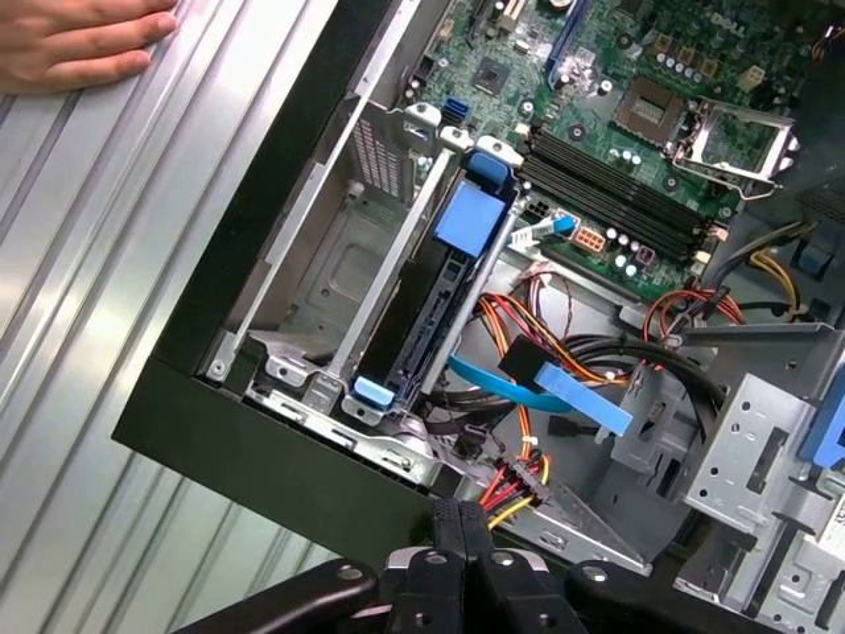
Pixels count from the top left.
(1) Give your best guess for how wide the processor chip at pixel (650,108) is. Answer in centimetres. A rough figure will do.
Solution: Roughly 4 centimetres.
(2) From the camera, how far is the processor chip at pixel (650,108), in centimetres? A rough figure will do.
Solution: About 36 centimetres.
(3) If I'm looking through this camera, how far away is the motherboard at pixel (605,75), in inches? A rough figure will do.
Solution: Its depth is about 14 inches.
